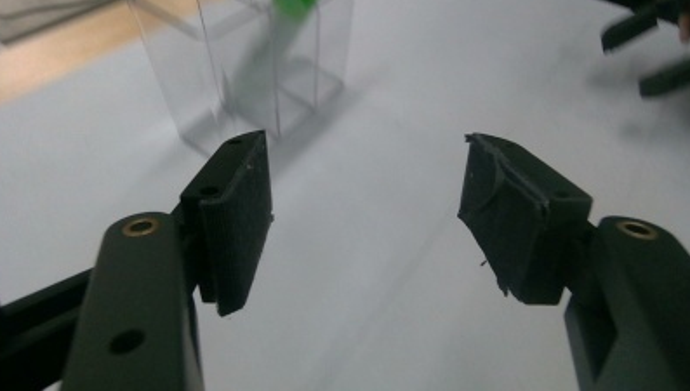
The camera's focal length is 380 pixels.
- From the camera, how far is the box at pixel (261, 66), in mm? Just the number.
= 225
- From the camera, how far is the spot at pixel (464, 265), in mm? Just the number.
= 221
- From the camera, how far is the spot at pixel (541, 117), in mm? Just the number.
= 307
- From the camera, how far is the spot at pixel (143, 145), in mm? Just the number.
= 259
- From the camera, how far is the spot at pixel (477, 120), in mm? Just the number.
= 296
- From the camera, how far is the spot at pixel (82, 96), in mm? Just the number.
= 282
